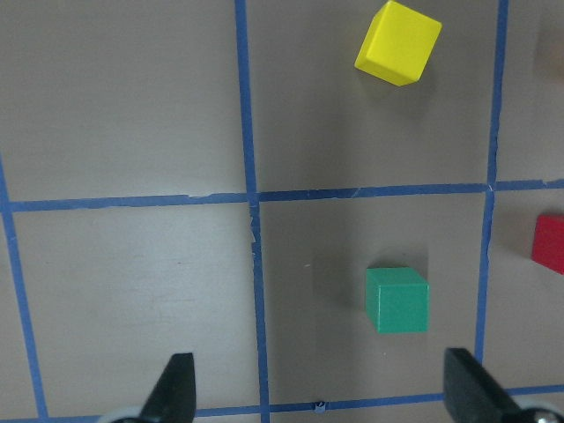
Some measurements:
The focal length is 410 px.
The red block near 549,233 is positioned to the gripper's right.
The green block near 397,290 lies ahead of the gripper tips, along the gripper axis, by 21.7 cm.
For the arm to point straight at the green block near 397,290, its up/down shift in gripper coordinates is 3.8 cm down.
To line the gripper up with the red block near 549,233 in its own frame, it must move 1.1 cm up.
